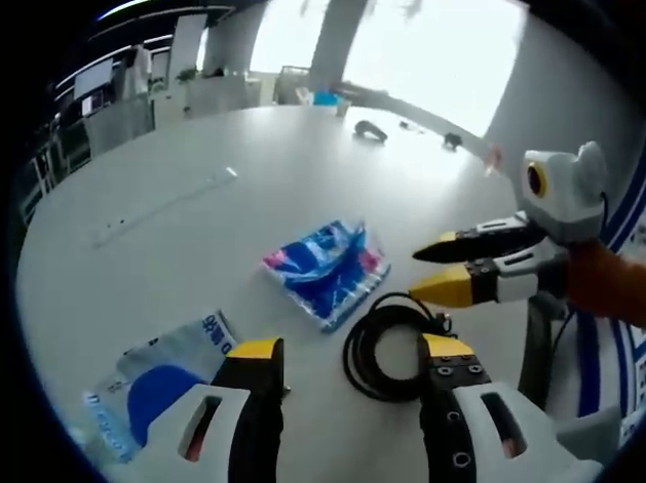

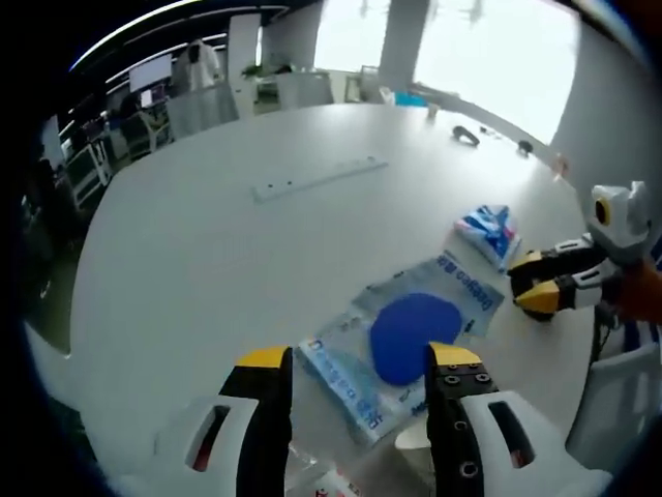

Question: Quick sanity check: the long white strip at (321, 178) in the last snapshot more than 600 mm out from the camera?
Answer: No.

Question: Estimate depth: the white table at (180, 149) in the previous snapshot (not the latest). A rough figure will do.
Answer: 452 mm.

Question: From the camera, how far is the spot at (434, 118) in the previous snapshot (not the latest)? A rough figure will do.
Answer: 1694 mm.

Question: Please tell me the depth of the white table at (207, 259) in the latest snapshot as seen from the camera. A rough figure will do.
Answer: 234 mm.

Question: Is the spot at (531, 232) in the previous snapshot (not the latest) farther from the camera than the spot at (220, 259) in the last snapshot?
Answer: No.

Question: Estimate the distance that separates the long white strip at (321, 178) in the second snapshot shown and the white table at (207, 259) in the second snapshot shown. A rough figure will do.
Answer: 235 mm.

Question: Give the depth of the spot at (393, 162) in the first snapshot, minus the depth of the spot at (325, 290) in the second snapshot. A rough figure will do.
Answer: 352 mm.

